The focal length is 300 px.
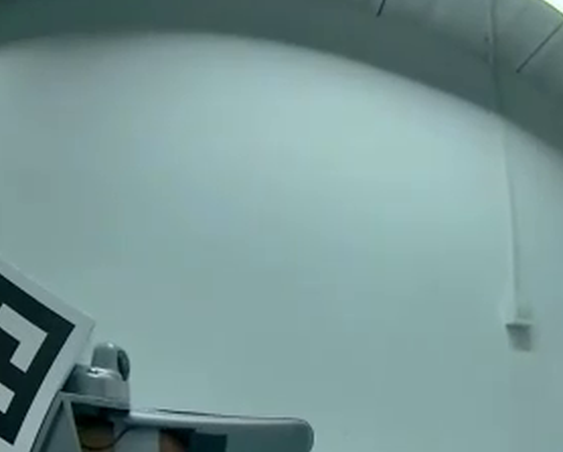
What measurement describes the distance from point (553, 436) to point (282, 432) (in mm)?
1029

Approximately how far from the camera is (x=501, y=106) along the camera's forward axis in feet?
3.671

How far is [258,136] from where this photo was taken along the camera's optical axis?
971 millimetres

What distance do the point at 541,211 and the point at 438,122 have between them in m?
0.514

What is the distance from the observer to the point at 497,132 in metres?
1.044

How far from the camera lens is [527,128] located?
1081mm

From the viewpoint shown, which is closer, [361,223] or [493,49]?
[361,223]

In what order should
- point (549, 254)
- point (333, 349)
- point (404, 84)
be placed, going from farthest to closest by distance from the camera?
point (404, 84) → point (549, 254) → point (333, 349)

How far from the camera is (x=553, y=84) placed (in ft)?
3.898

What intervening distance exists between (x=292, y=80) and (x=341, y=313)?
2.595ft

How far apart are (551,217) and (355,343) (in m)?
0.919

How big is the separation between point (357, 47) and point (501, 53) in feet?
2.338

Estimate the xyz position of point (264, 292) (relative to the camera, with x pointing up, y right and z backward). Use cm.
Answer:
(-15.8, -4.6, -76.5)

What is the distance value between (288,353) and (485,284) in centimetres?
60.8

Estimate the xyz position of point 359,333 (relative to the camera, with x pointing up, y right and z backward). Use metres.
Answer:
(-0.260, 0.181, -0.712)

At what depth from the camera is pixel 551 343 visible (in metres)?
0.666

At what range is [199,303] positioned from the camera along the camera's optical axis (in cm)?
75.9

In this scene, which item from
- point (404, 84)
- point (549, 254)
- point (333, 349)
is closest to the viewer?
point (333, 349)

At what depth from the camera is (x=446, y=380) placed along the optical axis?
644 mm

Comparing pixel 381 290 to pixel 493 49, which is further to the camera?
pixel 493 49

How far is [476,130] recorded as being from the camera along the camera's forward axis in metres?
1.037

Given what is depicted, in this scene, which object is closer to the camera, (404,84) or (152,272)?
(152,272)

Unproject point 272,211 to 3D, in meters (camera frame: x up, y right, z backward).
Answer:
(0.037, -0.024, -0.862)
